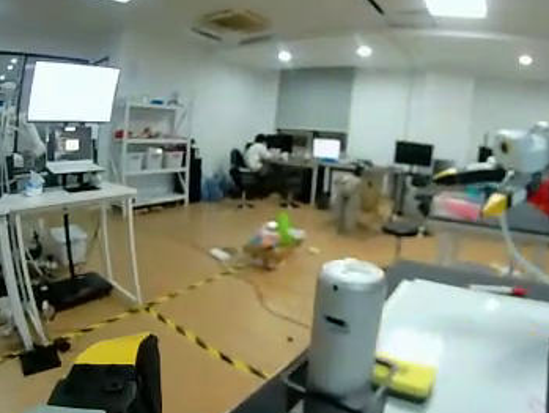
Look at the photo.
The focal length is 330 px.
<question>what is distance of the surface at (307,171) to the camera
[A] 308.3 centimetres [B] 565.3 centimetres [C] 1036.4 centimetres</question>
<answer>B</answer>
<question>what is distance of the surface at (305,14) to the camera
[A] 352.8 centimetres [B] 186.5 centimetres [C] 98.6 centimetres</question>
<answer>A</answer>
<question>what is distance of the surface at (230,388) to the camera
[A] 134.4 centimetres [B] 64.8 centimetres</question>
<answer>A</answer>
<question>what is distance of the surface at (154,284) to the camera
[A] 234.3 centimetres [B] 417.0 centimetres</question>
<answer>A</answer>
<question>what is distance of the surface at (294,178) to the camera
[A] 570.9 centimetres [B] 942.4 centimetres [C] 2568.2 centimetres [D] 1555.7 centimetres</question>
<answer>A</answer>
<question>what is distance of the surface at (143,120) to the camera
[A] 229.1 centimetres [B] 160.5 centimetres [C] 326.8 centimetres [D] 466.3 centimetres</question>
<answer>D</answer>
